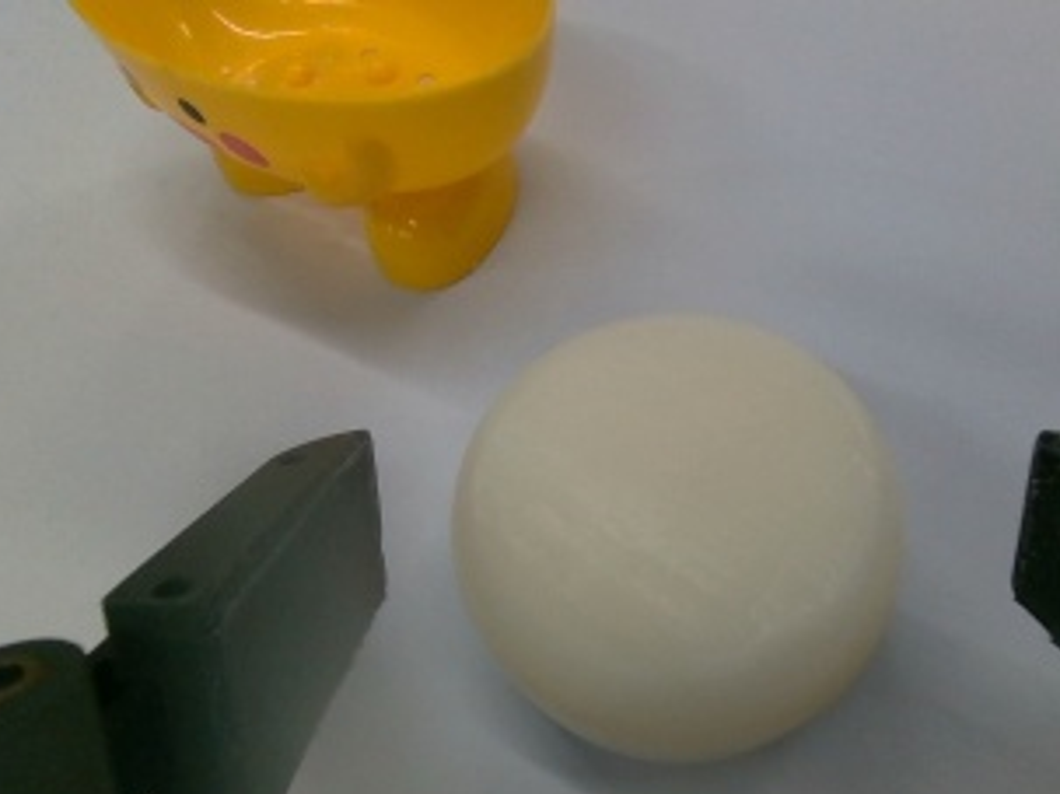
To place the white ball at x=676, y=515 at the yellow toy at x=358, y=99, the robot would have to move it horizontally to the left in the image.
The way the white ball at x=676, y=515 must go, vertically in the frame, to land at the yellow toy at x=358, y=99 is up.
